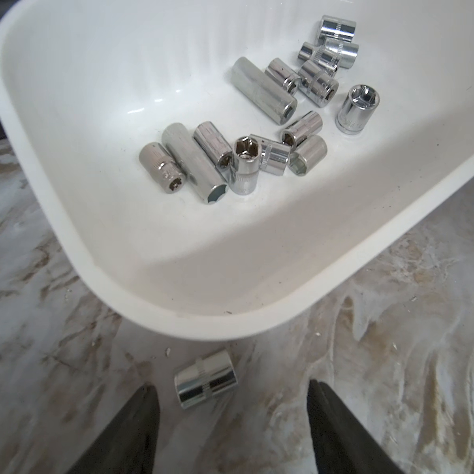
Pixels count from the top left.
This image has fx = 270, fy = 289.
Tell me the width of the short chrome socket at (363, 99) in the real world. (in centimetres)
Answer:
Approx. 1.8 cm.
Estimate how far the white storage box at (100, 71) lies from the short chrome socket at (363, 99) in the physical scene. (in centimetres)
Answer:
Approx. 15.8 cm.
